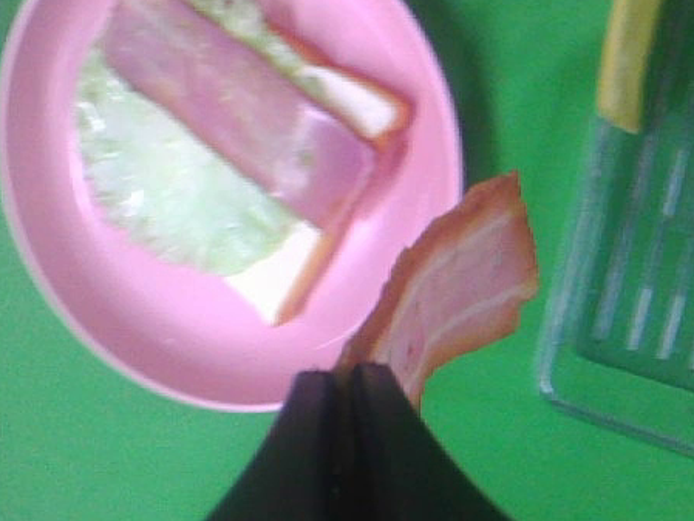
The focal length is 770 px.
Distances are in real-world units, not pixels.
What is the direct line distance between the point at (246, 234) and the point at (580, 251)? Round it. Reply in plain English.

In the real scene, the point at (246, 234) and the point at (580, 251) are separated by 5 inches, point to point.

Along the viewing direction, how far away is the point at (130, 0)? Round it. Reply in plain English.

From the lens, the point at (130, 0) is about 12 inches away.

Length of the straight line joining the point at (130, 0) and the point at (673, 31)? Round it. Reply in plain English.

Measured point to point, the point at (130, 0) and the point at (673, 31) are 8 inches apart.

